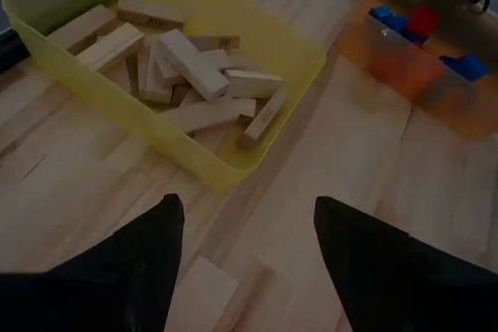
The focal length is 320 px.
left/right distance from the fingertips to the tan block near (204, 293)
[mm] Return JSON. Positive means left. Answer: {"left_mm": 27}
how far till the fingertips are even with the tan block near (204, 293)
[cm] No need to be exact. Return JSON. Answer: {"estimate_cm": 11}
